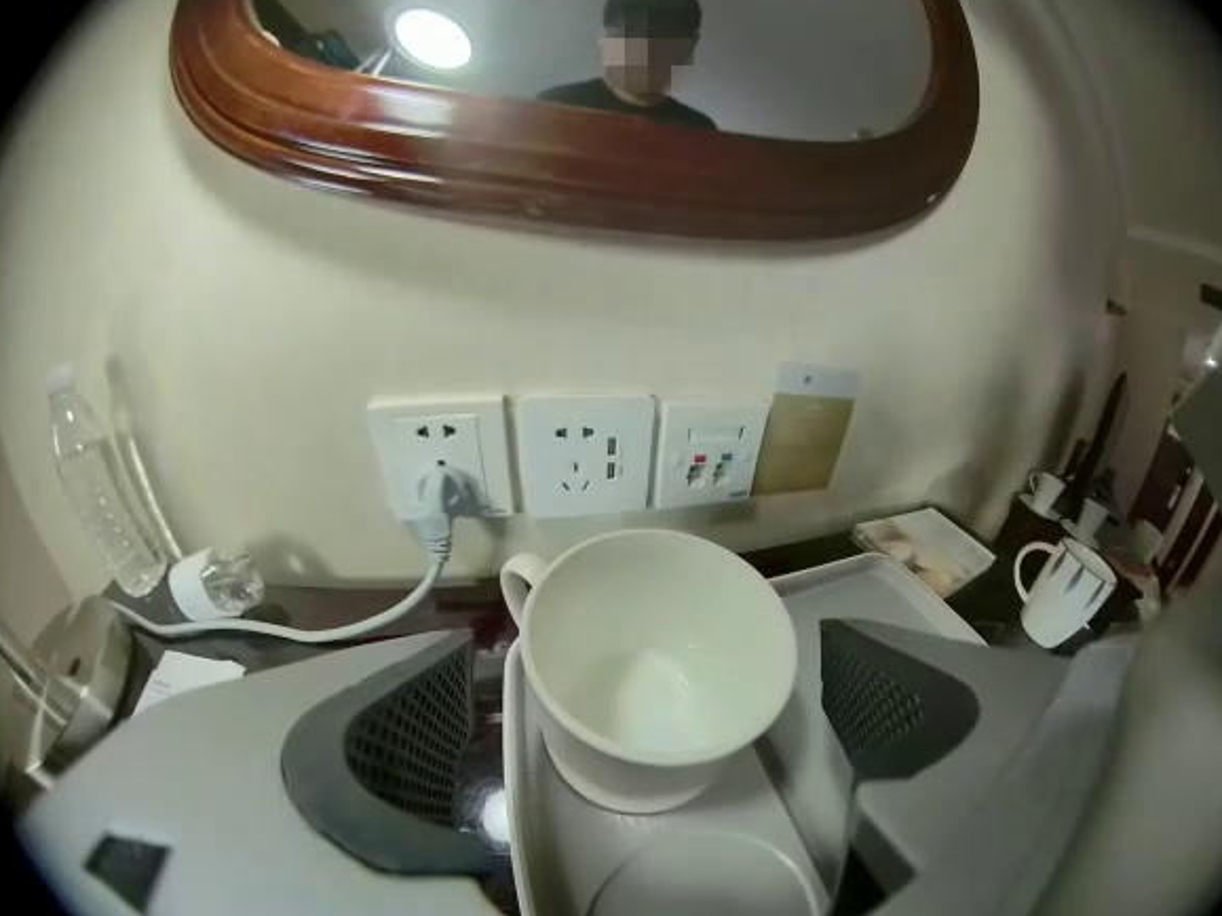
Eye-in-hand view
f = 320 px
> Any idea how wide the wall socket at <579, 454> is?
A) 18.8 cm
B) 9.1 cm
B) 9.1 cm
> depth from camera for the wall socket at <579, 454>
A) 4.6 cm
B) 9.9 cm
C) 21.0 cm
C) 21.0 cm
